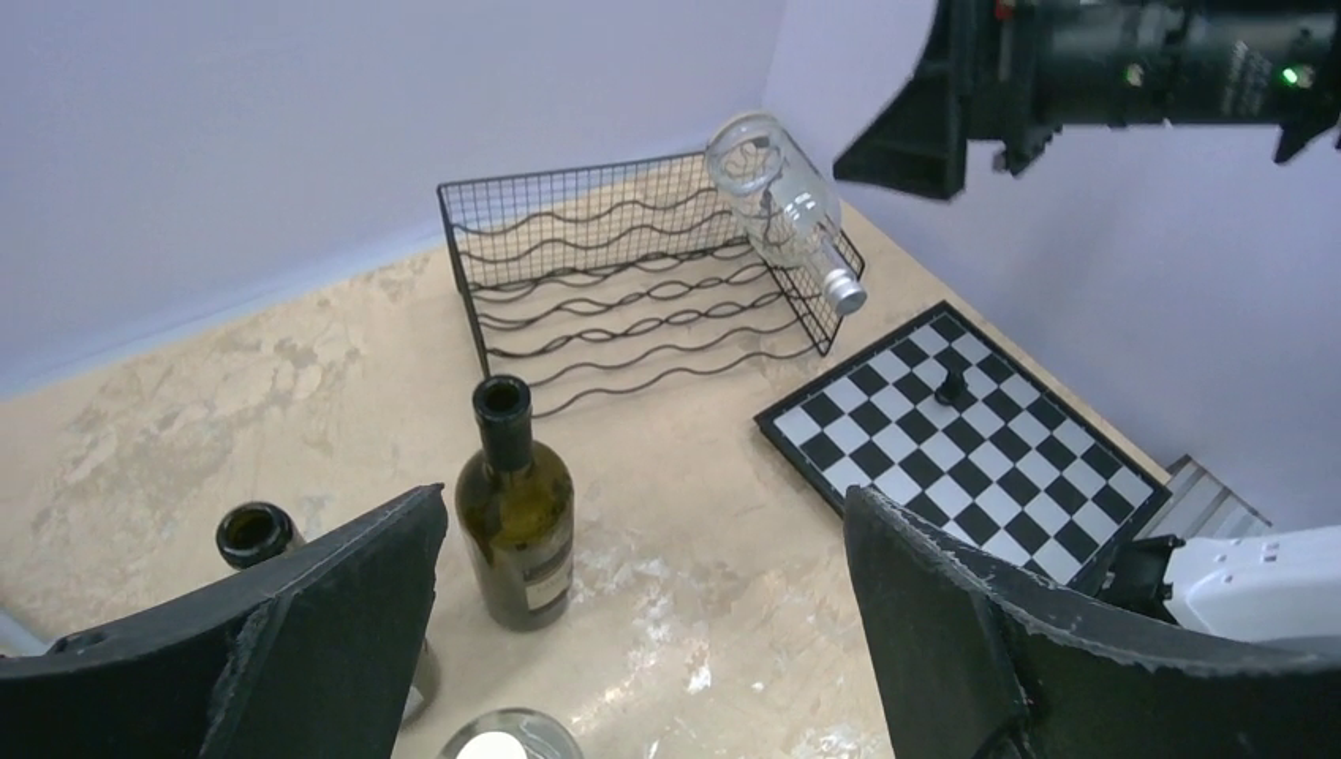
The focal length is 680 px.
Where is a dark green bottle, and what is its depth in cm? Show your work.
Pixel: (514, 483)
Opposite edges: (456, 502), (571, 502)
Span in the image = 571 - 456 = 115 px
Actual span ≈ 6.9 cm
Distance = focal length · actual span / span in the image = 680 · 6.9 / 115 = 40.8 cm
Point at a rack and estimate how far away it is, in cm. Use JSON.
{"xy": [622, 291], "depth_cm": 79.4}
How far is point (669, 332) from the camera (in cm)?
76.5
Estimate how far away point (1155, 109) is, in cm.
30.5
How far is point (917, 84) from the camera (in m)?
0.330
